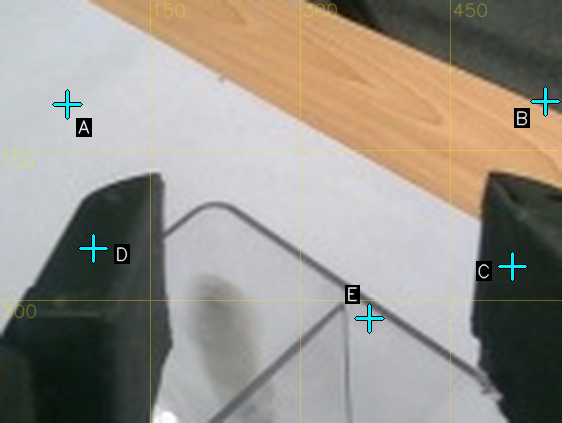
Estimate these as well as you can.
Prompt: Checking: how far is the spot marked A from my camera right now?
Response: The depth is 0.396 m.

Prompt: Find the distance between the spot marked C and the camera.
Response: Roughly 0.095 m.

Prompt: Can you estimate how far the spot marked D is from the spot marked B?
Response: Just about 1.403 m.

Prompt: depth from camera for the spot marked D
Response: Depth: 0.085 m.

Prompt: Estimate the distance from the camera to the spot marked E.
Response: 0.178 m from the camera.

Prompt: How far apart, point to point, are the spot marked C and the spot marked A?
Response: Close to 0.335 m.

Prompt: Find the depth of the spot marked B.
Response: Around 1.390 m.

